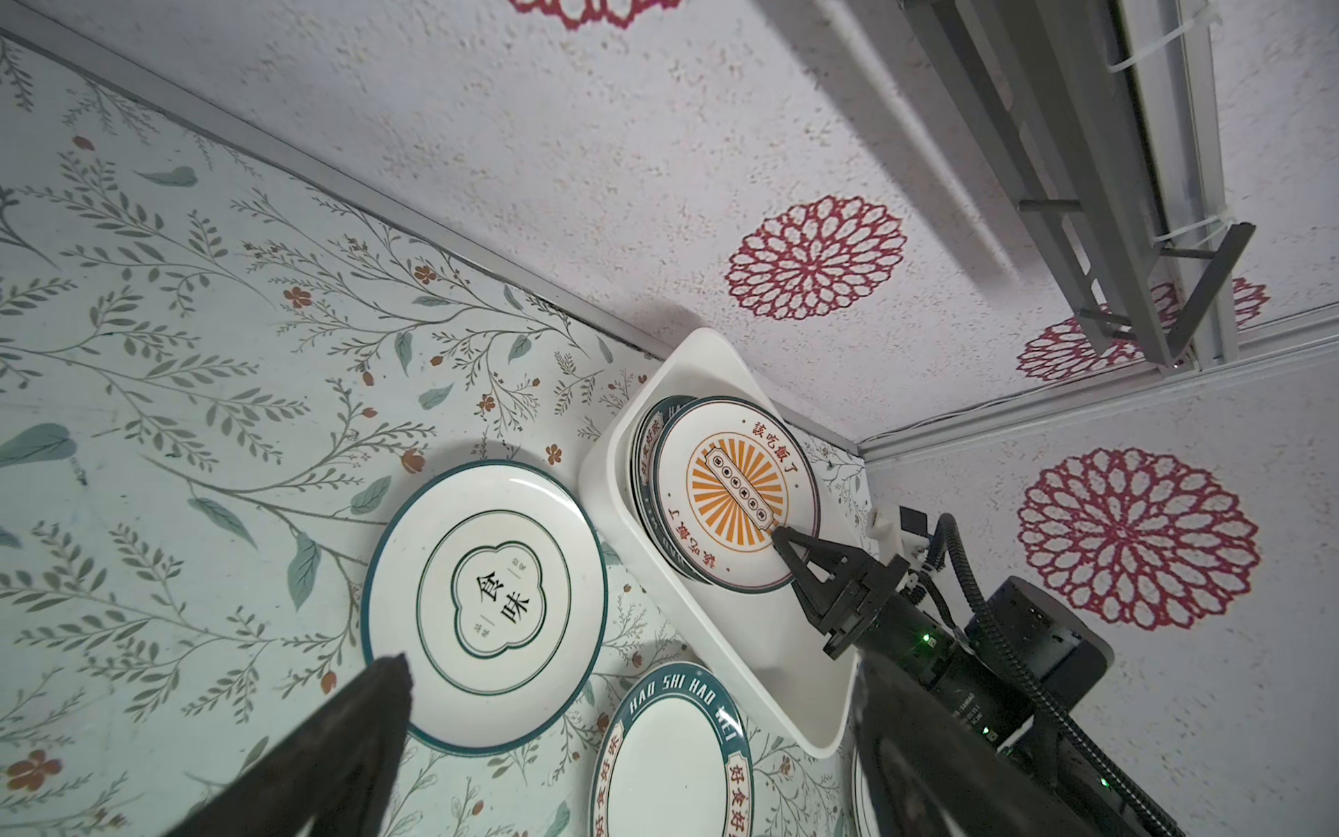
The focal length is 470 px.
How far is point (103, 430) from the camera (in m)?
0.241
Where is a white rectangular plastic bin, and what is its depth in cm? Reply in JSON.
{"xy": [755, 640], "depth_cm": 48.2}
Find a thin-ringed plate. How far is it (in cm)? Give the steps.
Location: (485, 588)
Edges: (416, 492), (557, 717)
Apparent size = √((557 − 416)² + (717 − 492)²) = 266 px
Actual size ≈ 18.2 cm
Distance = focal length × actual size ÷ apparent size = 470 × 18.2 ÷ 266 = 32.2 cm
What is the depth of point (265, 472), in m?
0.278
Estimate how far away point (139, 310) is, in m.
0.263
